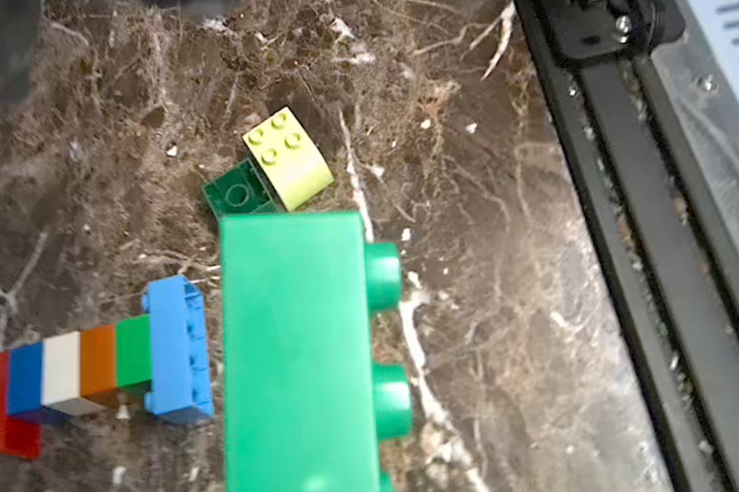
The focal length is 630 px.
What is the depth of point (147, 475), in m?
0.317
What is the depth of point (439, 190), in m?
0.353
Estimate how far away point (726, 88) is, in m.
0.341
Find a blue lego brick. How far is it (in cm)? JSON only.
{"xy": [178, 400], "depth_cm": 29.9}
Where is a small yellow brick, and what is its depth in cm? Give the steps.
Position in the image: (297, 170)
Edge pixels: (264, 119), (312, 196)
Size in the image = √((312 − 264)² + (196 − 119)²) = 91 px
Physical size ≈ 5.2 cm
Distance = focal length × physical size / size in the image = 630 × 5.2 / 91 = 36.0 cm
